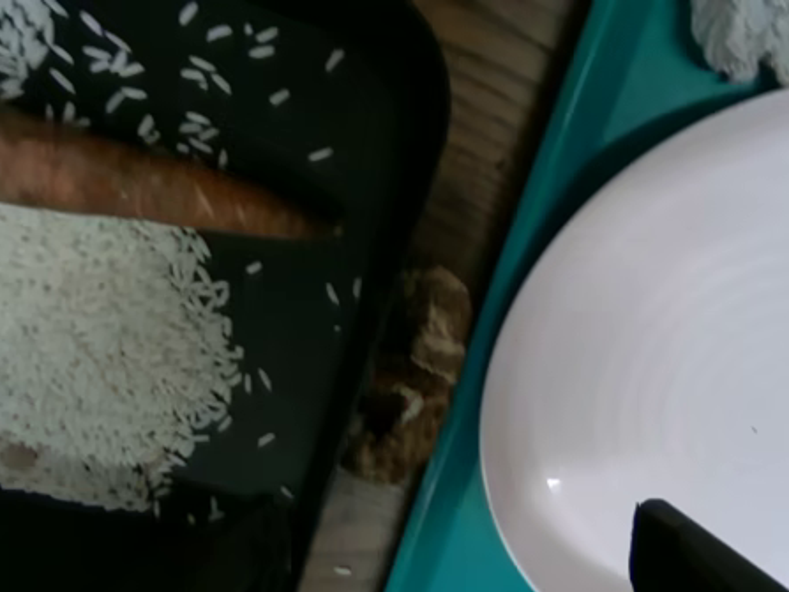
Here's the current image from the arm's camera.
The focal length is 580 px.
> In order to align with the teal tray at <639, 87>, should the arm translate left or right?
Right
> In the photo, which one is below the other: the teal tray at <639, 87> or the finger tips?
The finger tips
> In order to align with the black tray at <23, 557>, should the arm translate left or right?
Left
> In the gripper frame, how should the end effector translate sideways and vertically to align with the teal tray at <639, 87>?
1.8 inches right and 2.4 inches up
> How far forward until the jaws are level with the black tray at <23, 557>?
2.8 inches
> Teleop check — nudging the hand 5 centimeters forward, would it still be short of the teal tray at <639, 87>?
Yes
